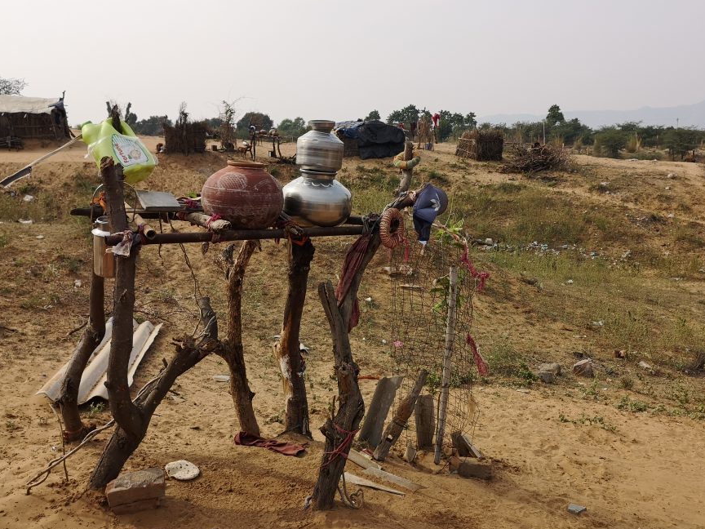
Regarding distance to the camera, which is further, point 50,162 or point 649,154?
point 649,154

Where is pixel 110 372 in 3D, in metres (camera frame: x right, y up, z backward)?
(-1.34, -0.60, -3.50)

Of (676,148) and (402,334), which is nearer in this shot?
(402,334)

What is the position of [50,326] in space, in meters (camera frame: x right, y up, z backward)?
(-3.58, -0.73, -7.47)

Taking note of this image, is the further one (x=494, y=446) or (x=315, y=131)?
(x=494, y=446)

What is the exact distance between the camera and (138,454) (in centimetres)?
456

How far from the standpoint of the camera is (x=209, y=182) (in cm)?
359

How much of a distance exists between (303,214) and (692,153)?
23743 mm

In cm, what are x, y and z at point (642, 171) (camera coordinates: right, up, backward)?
(930, 297, -1932)

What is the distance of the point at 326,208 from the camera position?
3.86 metres

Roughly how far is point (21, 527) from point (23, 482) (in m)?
0.53

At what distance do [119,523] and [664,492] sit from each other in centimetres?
398

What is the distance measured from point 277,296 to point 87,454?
496 cm

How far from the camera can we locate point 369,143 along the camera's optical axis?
20.9 meters

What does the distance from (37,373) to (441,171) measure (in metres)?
15.1

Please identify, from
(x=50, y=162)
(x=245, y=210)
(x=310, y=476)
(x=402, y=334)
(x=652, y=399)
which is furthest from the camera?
(x=50, y=162)

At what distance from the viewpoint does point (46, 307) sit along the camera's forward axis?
7.96 metres

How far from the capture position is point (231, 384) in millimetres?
4613

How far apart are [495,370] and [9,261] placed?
708 centimetres

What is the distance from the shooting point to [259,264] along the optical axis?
10.3m

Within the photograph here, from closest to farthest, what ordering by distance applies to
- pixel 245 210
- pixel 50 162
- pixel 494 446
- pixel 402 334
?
pixel 245 210, pixel 494 446, pixel 402 334, pixel 50 162

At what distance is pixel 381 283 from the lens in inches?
398

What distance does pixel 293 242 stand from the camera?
403 centimetres
